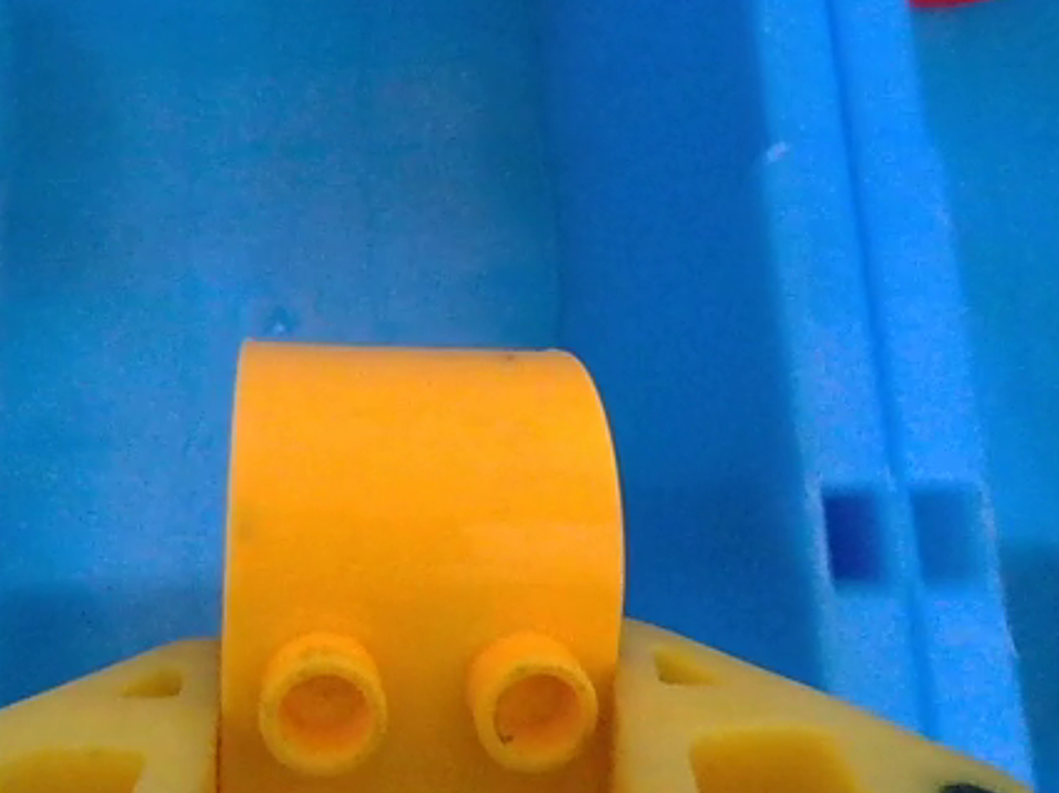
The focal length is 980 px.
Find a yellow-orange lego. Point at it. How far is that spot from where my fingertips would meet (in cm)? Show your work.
Where the fingertips would meet: pixel (402, 691), depth: about 9.3 cm
Yellow-orange lego: pixel (422, 627), depth: about 7.1 cm
Forward = object depth - fingertip depth = 7.1 - 9.3 = -2.2 cm
Right of the fingertips: about 0.1 cm
Down from the fingertips: about -1.3 cm
Straight-line distance = sqrt(forward^2 + right^2 + down^2) = sqrt((-2.2)^2 + 0.1^2 + (-1.3)^2) = 2.6 cm
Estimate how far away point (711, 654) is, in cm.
8.0
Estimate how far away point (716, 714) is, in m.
0.071
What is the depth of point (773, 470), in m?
0.122
